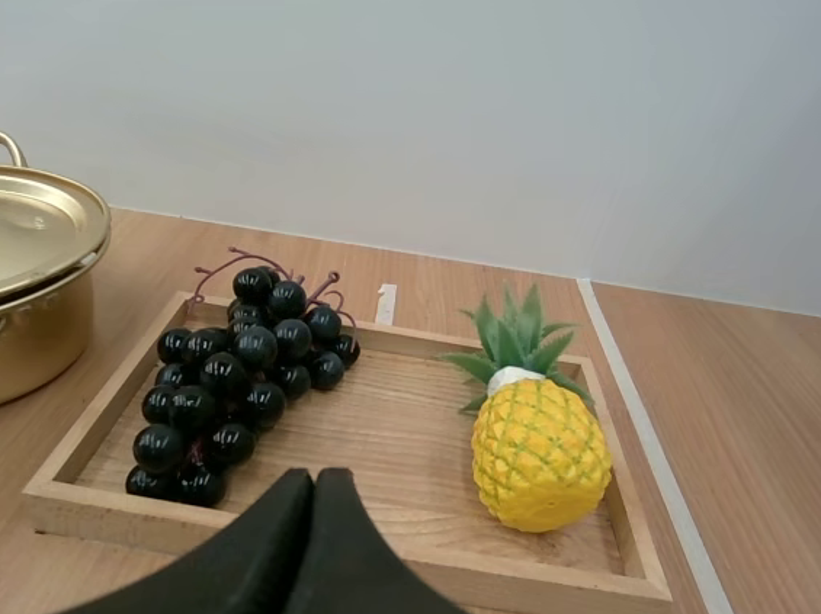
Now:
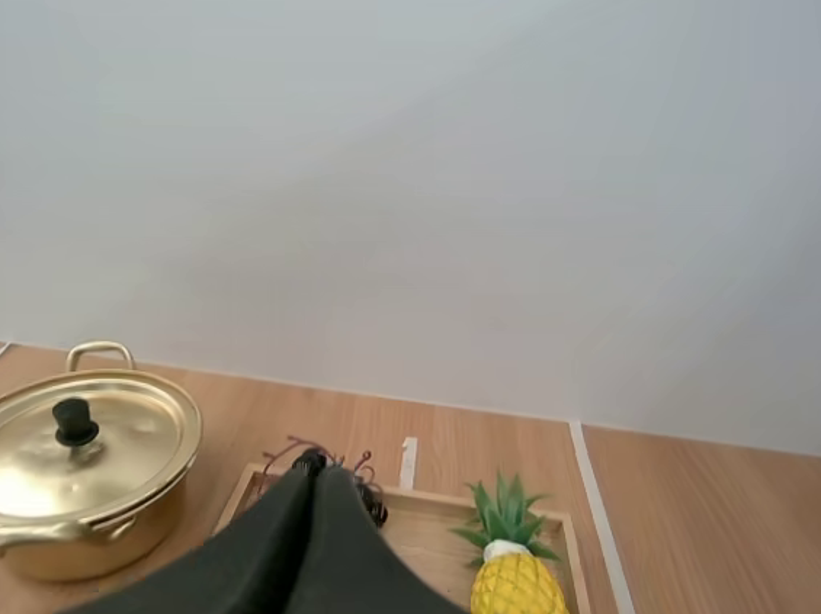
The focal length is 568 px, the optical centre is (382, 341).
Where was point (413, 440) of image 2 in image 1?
[391, 287]
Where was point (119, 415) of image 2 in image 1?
out of view
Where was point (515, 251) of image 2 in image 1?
[528, 36]
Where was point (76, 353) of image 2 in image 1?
out of view
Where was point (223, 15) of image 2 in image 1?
out of view
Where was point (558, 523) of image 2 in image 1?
[576, 366]
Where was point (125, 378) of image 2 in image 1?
[9, 175]
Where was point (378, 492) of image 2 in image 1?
[349, 326]
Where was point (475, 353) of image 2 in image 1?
[470, 184]
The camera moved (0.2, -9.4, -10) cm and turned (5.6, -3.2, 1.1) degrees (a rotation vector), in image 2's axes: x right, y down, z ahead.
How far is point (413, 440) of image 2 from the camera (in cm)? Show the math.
In image 1: (391, 287)
Lens distortion: small
Corrected for the turn = (391, 287) rotated by (-5.6, 3.2, -1.1) degrees = (422, 342)
Shift in y = 342 - 440 = -98 px
Pixels from centre = 342 - 341 = 1 px
Depth = (focal length * move down - pixels from centre * move ahead) / shift = (568 * (-9.4) - 1 * (-10)) / (-98) = (-5339.2 - (-10)) / (-98) = -5329.2 / (-98) = 54.4 cm
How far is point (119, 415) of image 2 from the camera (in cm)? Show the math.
In image 1: out of view, so can't triangulate
Depth by eye: about 42.6 cm
